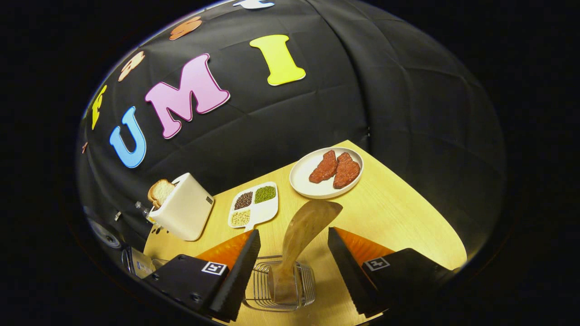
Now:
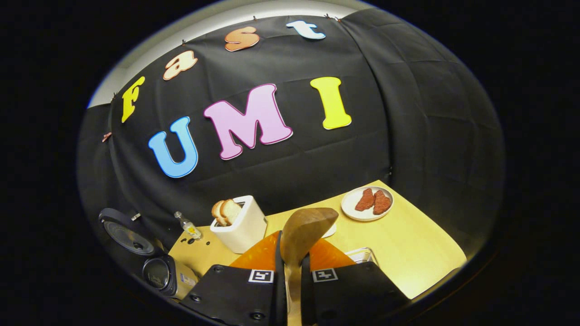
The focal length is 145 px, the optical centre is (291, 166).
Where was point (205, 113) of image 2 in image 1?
[146, 98]
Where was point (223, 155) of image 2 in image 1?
[165, 134]
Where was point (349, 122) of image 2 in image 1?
[302, 75]
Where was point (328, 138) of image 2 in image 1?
[277, 95]
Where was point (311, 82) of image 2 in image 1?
[251, 42]
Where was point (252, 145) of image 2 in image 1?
[189, 117]
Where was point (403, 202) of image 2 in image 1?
[378, 169]
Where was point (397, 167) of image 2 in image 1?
[375, 127]
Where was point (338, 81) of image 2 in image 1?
[285, 37]
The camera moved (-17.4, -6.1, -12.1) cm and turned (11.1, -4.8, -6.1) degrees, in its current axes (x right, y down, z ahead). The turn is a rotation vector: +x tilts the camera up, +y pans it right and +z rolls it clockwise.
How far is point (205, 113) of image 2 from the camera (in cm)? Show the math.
Match in image 1: (146, 98)
Lens distortion: too large to triangulate
Depth: about 56.1 cm
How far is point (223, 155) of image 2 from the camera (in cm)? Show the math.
Match in image 1: (165, 134)
Lens distortion: too large to triangulate
Depth: about 63.2 cm
